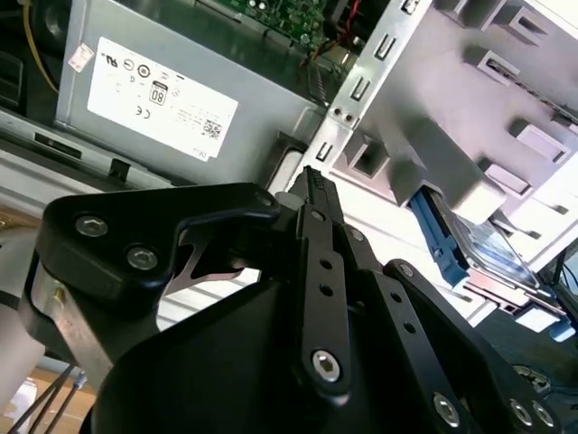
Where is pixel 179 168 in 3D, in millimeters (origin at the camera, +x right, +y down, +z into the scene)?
(-67, -28, 220)

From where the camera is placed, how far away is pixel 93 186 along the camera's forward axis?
0.214 metres

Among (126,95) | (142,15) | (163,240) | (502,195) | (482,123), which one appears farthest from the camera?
(482,123)

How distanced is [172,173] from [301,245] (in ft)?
0.477

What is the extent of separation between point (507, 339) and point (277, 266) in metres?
1.953

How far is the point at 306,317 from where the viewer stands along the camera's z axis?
0.246ft

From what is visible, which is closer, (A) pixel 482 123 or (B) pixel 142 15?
(B) pixel 142 15

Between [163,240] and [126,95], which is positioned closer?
[163,240]

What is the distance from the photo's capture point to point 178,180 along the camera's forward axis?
0.221 m

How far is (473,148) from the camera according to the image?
0.362 m

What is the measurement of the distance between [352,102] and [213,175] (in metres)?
0.094

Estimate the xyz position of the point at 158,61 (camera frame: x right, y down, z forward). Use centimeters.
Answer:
(-6.9, -8.1, 18.8)

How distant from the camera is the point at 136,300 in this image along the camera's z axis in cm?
7.4

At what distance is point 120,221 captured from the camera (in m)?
0.083

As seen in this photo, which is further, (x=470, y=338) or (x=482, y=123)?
(x=482, y=123)

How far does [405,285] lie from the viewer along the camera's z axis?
11.5 centimetres

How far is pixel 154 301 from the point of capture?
0.077m

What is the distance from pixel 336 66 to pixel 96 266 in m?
0.279

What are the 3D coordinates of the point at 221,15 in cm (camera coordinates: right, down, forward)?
(-5.7, -16.9, 30.3)

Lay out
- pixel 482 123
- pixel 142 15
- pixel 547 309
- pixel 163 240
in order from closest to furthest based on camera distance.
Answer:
pixel 163 240
pixel 142 15
pixel 547 309
pixel 482 123

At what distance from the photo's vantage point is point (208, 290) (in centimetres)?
47.3

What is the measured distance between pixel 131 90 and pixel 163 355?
176mm
